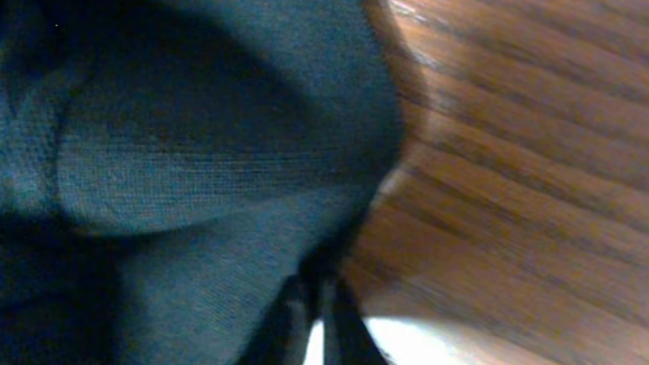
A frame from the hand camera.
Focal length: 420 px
Lateral shift needed to align the end effector with the black garment at [145, 80]? Use cm.
Answer: 3.7 left
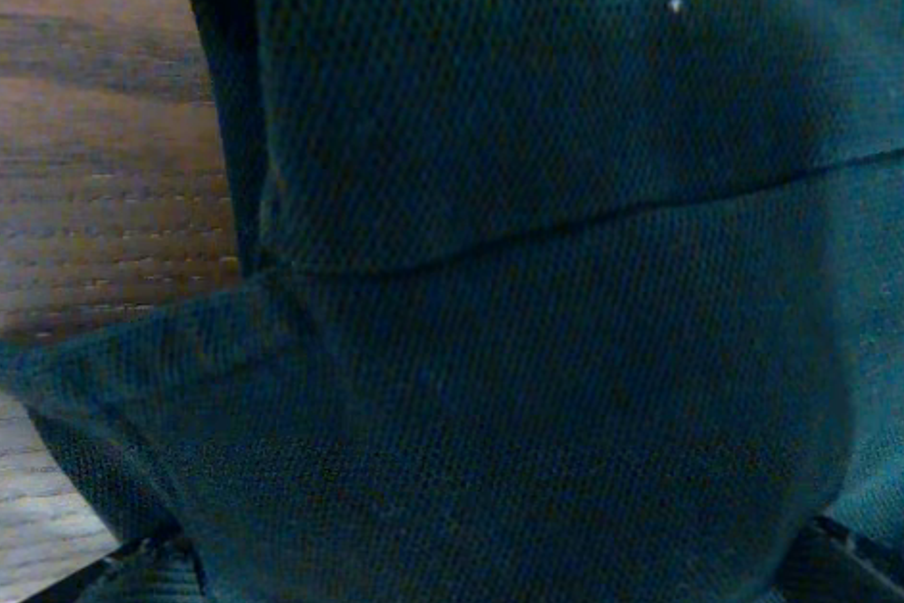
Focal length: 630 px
Lateral shift needed to align the end effector with the cloth at [668, 300]? Use cm.
Answer: 2.5 right
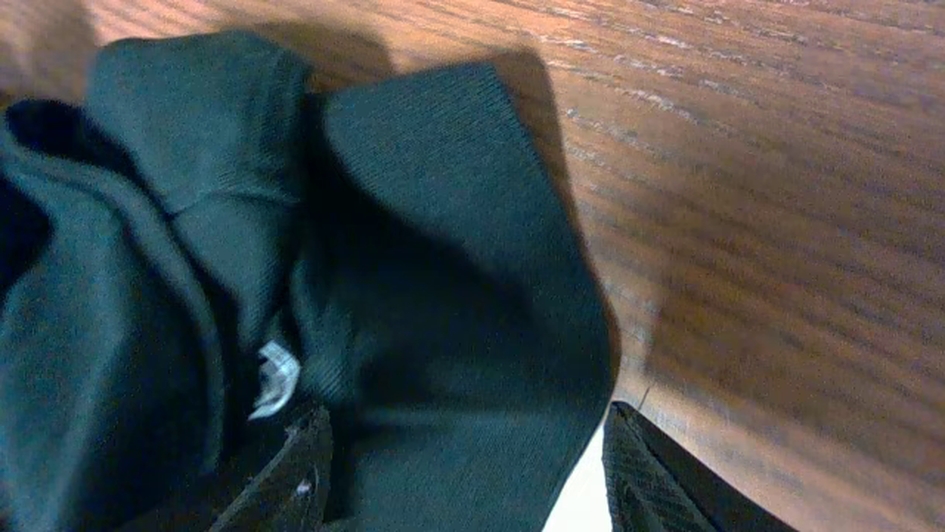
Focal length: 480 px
Lateral shift needed to align the end effector with the dark cloth at [332, 223]? Use cm.
Answer: 3.4 left
